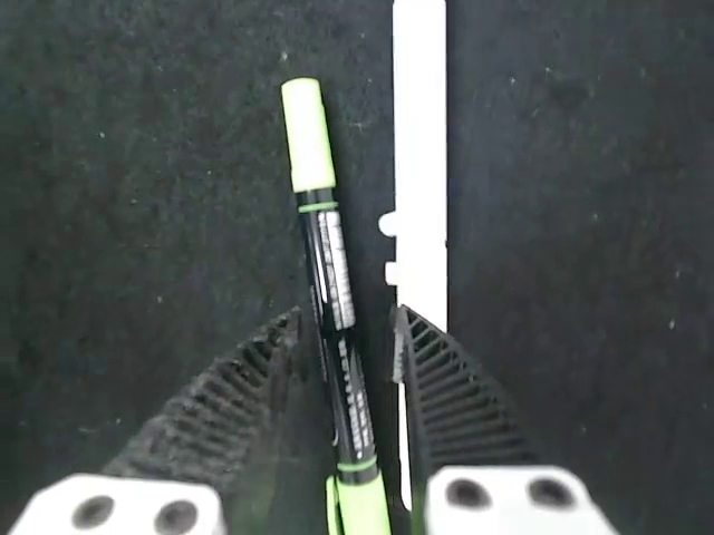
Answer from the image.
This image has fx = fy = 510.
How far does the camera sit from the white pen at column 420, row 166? 134 millimetres
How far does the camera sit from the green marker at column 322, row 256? 127 millimetres
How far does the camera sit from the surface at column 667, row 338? 141 millimetres
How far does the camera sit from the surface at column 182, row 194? 134 millimetres
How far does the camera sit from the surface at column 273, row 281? 137 millimetres
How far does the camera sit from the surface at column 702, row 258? 138 millimetres
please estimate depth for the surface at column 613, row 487 144 millimetres
